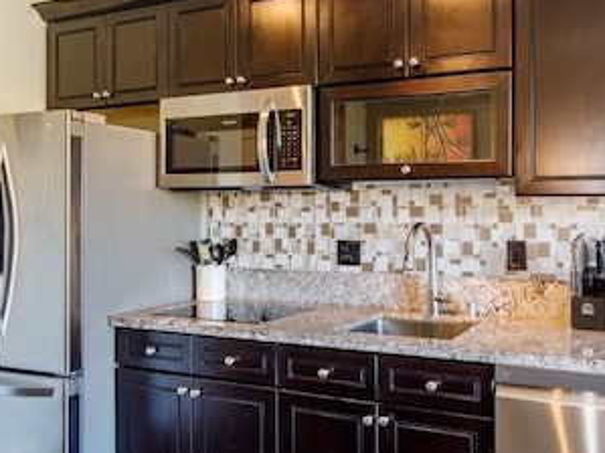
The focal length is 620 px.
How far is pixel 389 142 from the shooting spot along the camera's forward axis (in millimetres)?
2477

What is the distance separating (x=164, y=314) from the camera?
2770 millimetres

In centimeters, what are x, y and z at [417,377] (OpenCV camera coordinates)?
(39, 51, 209)

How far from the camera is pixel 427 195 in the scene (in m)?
2.74

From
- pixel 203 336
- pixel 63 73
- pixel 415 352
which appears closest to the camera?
pixel 415 352

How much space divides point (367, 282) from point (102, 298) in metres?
1.16

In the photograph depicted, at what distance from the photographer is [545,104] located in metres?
2.16

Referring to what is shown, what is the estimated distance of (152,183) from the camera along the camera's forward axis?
117 inches

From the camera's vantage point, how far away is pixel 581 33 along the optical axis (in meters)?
2.10

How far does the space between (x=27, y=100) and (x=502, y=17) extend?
96.1 inches

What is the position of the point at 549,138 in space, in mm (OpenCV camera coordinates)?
(883, -314, 2160)

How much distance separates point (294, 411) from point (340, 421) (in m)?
0.19

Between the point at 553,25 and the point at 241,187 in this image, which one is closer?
the point at 553,25

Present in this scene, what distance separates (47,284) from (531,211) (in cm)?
199

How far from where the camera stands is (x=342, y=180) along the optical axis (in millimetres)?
2617

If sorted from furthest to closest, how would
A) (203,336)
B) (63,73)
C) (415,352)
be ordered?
1. (63,73)
2. (203,336)
3. (415,352)

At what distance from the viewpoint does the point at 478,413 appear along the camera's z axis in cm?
199

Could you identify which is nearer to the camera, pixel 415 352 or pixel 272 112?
pixel 415 352

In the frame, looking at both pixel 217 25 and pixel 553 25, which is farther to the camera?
pixel 217 25

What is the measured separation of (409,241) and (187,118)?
45.6 inches

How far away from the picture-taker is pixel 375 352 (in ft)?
7.10

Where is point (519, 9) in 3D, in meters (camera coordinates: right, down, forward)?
(0.79, -0.79, 2.20)

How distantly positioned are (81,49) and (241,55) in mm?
1004
